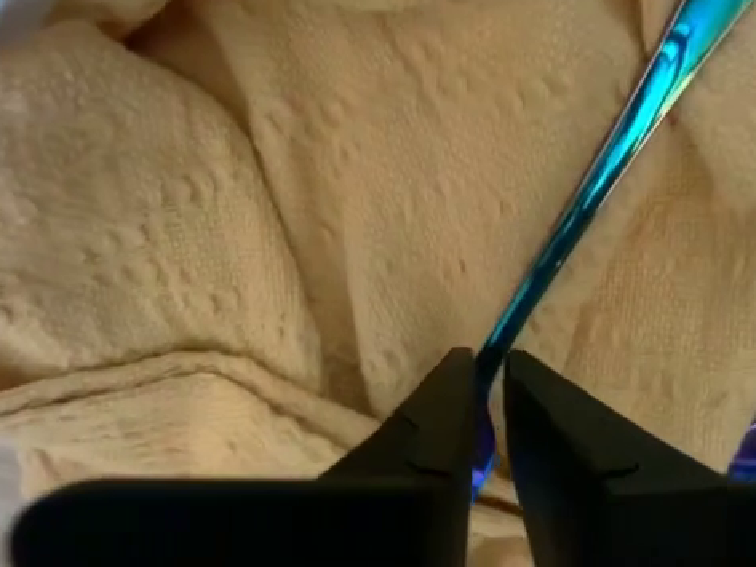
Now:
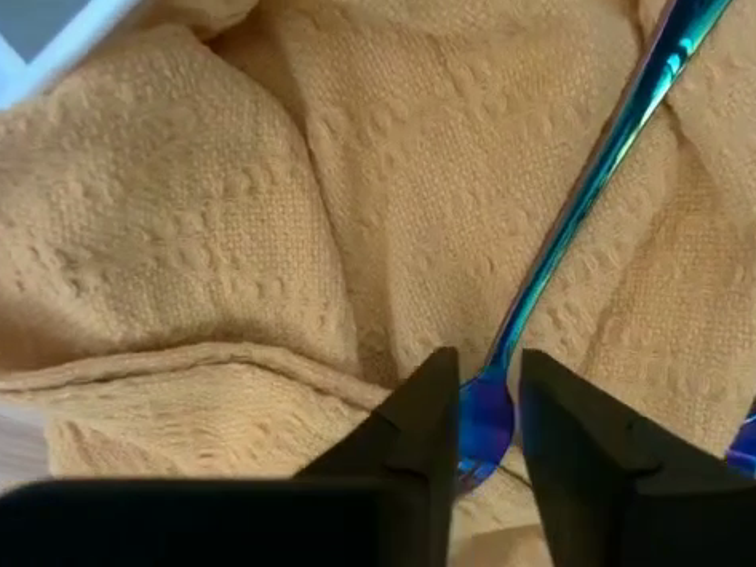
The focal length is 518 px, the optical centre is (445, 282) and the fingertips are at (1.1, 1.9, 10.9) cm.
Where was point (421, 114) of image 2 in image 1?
[371, 101]
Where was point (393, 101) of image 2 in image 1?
[342, 88]
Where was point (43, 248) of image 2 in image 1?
out of view
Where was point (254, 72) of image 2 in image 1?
[182, 66]
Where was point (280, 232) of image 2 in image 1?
[230, 240]
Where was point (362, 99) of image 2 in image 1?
[307, 89]
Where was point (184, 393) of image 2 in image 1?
[151, 409]
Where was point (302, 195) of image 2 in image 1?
[250, 200]
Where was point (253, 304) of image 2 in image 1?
[209, 318]
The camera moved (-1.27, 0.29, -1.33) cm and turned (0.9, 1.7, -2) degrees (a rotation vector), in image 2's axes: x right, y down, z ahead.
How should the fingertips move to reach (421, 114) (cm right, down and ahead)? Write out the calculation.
Match in image 1: (371, 101)
Lens distortion: small
Corrected for the turn = (371, 101) rotated by (-0.9, -1.7, 2) degrees = (362, 107)
Parallax in x = 362 - 421 = -59 px
Pixels from centre = 362 - 445 = -83 px
Depth = (focal length * move right - pixels from centre * move ahead) / parallax = (518 * (-1.27) - (-83) * (-1.33)) / (-59) = (-657.86 - 110.39) / (-59) = -768.25 / (-59) = 13.0 cm
Right of the camera = (x - centre x) * depth / focal length = (421 - 445) * 13.0 / 518 = -0.6 cm
Down from the camera = (y - centre y) * depth / focal length = (114 - 282) * 13.0 / 518 = -4.2 cm
From the fingertips = (right, down, depth) - fingertips = (-0.6, -4.2, 13.0) - (1.1, 1.9, 10.9) = (-1.7, -6.1, 2.1) cm
Between the fingers? no
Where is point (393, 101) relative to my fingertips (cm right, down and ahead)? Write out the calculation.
Match in image 1: (342, 88)
Lens distortion: small
Corrected for the turn = (342, 88) rotated by (-0.9, -1.7, 2) degrees = (333, 92)
Parallax in x = 333 - 393 = -60 px
Pixels from centre = 333 - 445 = -112 px
Depth = (focal length * move right - pixels from centre * move ahead) / parallax = (518 * (-1.27) - (-112) * (-1.33)) / (-60) = (-657.86 - 148.96) / (-60) = -806.82 / (-60) = 13.4 cm
Right of the camera = (x - centre x) * depth / focal length = (393 - 445) * 13.4 / 518 = -1.3 cm
Down from the camera = (y - centre y) * depth / focal length = (101 - 282) * 13.4 / 518 = -4.7 cm
From the fingertips = (right, down, depth) - fingertips = (-1.3, -4.7, 13.4) - (1.1, 1.9, 10.9) = (-2.4, -6.6, 2.5) cm
Between the fingers? no
